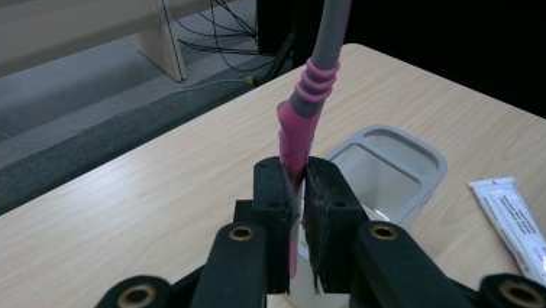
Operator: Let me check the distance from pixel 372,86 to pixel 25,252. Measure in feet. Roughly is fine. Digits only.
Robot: 2
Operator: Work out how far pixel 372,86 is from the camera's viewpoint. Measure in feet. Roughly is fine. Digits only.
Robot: 2
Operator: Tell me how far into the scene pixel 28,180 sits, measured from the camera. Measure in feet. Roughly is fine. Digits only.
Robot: 4
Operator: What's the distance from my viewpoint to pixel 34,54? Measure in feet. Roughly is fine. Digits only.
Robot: 4
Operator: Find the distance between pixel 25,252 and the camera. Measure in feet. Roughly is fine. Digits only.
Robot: 1
